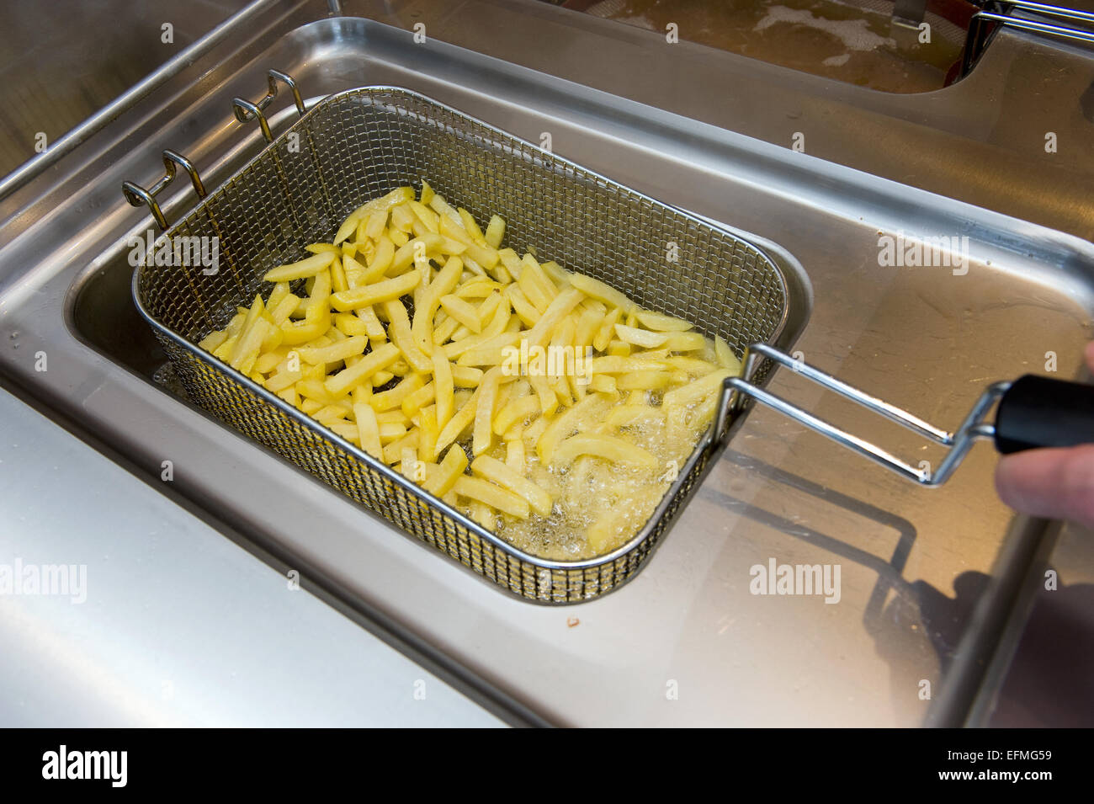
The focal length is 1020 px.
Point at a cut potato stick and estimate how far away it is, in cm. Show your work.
Pixel: (512, 482)
Edges: (475, 459), (550, 508)
Apparent size = √((550 − 475)² + (508 − 459)²) = 90 px
Real size ≈ 5.2 cm
Depth = focal length × real size / apparent size = 1020 × 5.2 / 90 = 58.9 cm
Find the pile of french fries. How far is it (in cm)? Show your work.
Pixel: (485, 370)
Edges: (266, 278), (686, 453)
Apparent size = √((686 − 266)² + (453 − 278)²) = 455 px
Real size ≈ 28.9 cm
Depth = focal length × real size / apparent size = 1020 × 28.9 / 455 = 64.8 cm
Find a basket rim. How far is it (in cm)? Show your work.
Pixel: (382, 467)
Edges: (190, 210), (699, 456)
Apparent size = √((699 − 190)² + (456 − 210)²) = 565 px
Real size ≈ 28.6 cm
Depth = focal length × real size / apparent size = 1020 × 28.6 / 565 = 51.6 cm
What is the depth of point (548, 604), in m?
0.513
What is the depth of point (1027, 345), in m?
0.599
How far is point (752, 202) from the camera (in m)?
0.678
